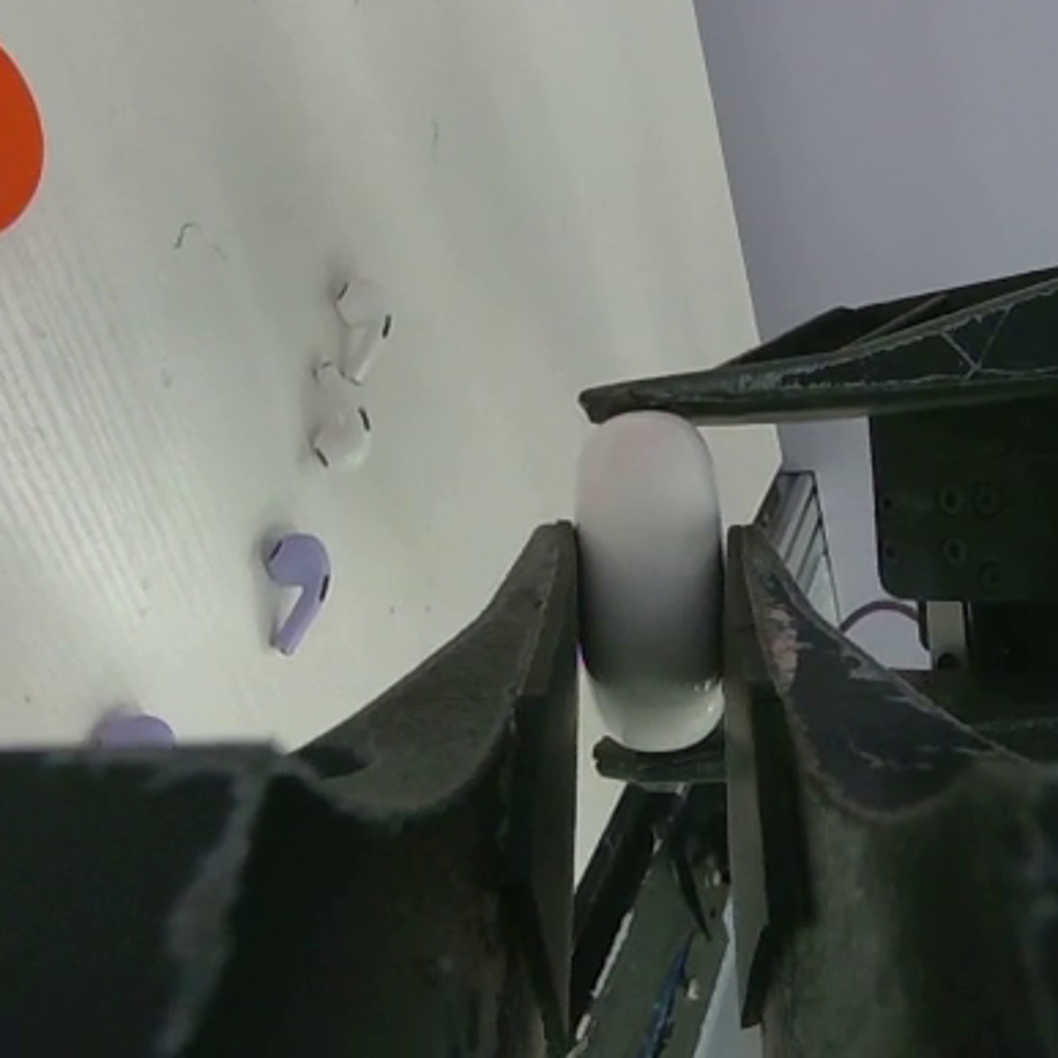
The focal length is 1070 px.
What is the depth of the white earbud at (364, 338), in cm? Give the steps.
Real size: about 3.0 cm
Endpoints: (362, 279), (366, 375)
Size in pixels = sqrt((366 - 362)^2 + (375 - 279)^2) = 96 px
Distance = focal length * real size / size in pixels = 1070 * 3.0 / 96 = 33.4 cm
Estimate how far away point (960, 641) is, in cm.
21.0
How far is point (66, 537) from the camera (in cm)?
23.8
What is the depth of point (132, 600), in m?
0.253
